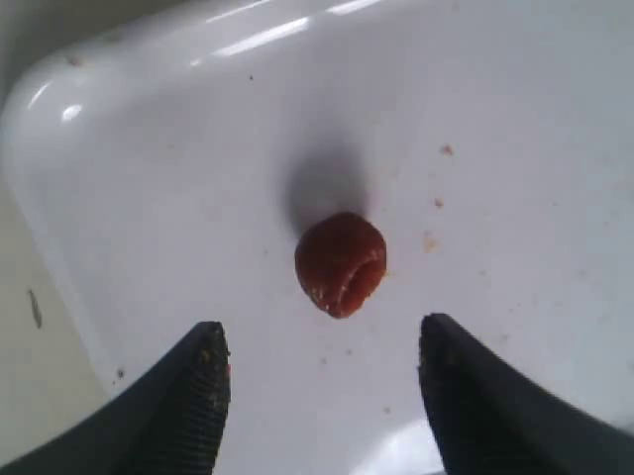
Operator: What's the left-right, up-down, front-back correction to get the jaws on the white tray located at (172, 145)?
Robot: To get to the white tray: 4.5 cm to the left, 4.2 cm up and 4.9 cm forward.
